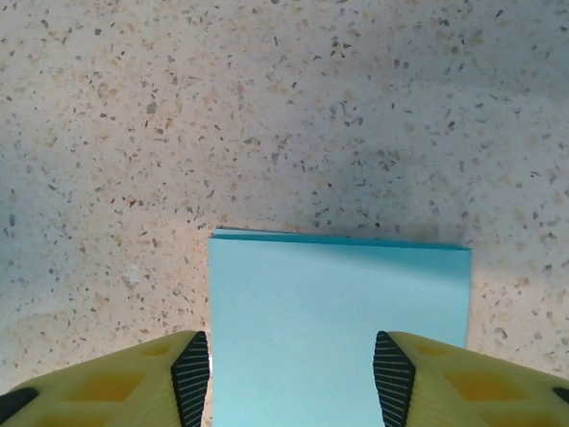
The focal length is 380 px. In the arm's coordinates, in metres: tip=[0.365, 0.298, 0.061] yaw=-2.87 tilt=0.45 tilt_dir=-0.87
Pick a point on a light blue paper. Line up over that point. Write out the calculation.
Light blue paper: pixel (302, 304)
Where the gripper would land: (317, 293)
Error right in the image ≈ -0.005 m
Error up in the image ≈ -0.005 m
Image right, in the arm's axes = (cos(yaw), sin(yaw)) = (cos(-2.87), sin(-2.87)) = (-0.963, -0.268)
Image up, in the arm's axes = (-sin(yaw), cos(yaw)) = (0.268, -0.963)
Move = error right × image right + error up × image up = -0.005 × (-0.963, -0.268) + (-0.005) × (0.268, -0.963) = (0.003, 0.006) m
New position = tip + move = (0.365, 0.298) + (0.003, 0.006) = (0.368, 0.304) m
Length of the move = √(0.003² + 0.006²) = 0.007 m
Lined up already (within 0.02 m)? 0.007 < 0.02, so yes
